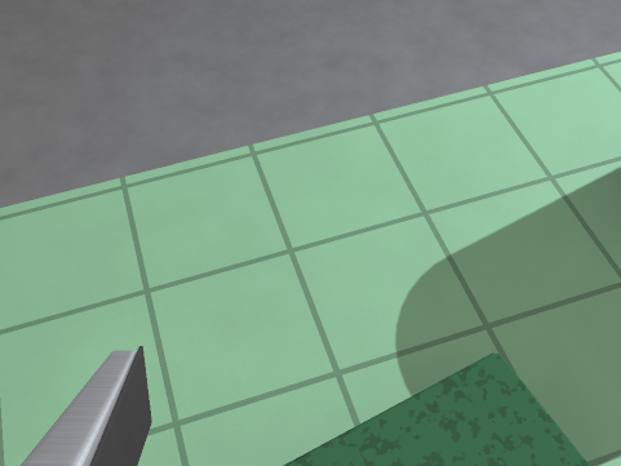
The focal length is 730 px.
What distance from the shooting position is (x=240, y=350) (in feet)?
0.884

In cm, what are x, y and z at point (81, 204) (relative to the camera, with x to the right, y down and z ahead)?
(-9.9, -1.2, 31.9)

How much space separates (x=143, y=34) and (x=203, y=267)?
1212 mm

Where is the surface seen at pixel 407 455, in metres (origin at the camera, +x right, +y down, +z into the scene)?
(0.028, 0.064, 0.208)

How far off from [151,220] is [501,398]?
0.166 meters

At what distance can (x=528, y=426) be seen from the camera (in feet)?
0.694

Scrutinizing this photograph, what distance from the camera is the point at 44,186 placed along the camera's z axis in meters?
1.169

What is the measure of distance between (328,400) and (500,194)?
0.120 m

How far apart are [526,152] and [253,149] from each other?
12.3 cm

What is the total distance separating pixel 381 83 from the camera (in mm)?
1287

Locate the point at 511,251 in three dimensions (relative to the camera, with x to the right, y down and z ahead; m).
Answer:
(0.081, 0.007, 0.292)

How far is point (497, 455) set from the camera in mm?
207

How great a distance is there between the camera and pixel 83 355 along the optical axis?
0.272 m

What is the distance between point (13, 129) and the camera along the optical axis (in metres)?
1.256

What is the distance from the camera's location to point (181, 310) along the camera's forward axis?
0.925 feet

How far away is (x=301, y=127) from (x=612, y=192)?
3.092 ft

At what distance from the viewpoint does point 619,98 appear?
1.132 ft

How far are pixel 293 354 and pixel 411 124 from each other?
131mm
